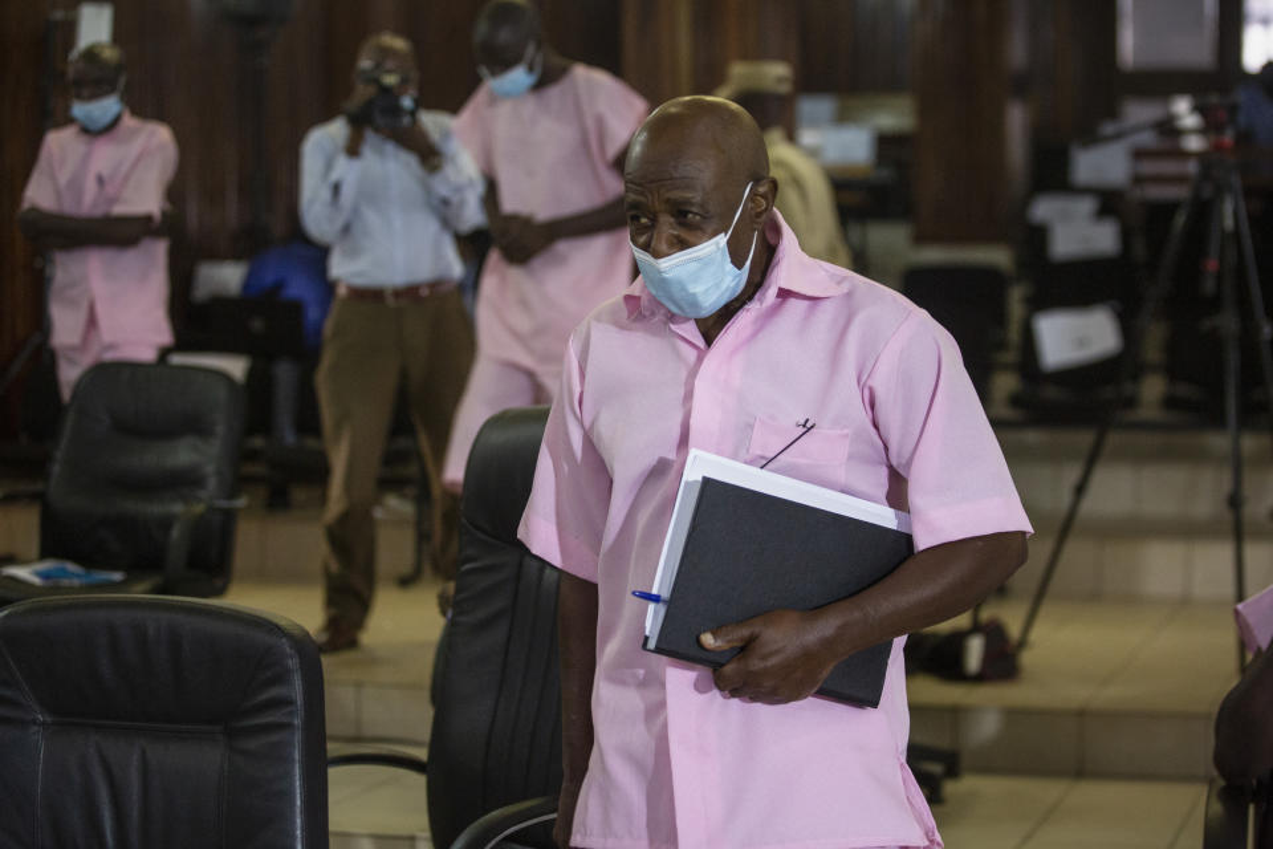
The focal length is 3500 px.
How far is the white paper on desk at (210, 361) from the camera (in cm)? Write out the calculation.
Endpoints: (169, 352), (248, 375)
Real size ~ 27.4 cm
Apparent size = sqrt((248 - 169)**2 + (375 - 352)**2) = 82 px
Depth = focal length * real size / apparent size = 3500 * 27.4 / 82 = 1169.5 cm
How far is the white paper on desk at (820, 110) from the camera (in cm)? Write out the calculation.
Endpoints: (795, 110), (839, 110)
Real size ~ 24.9 cm
Apparent size = 839 - 795 = 44 px
Depth = focal length * real size / apparent size = 3500 * 24.9 / 44 = 1980.7 cm
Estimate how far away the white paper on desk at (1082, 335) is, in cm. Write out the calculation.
Endpoints: (1033, 345), (1122, 331)
Real size ~ 25.8 cm
Apparent size = sqrt((1122 - 1033)**2 + (345 - 331)**2) = 90 px
Depth = focal length * real size / apparent size = 3500 * 25.8 / 90 = 1003.3 cm
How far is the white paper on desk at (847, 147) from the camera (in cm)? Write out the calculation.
Endpoints: (819, 147), (877, 147)
Real size ~ 28.7 cm
Apparent size = 877 - 819 = 58 px
Depth = focal length * real size / apparent size = 3500 * 28.7 / 58 = 1731.9 cm
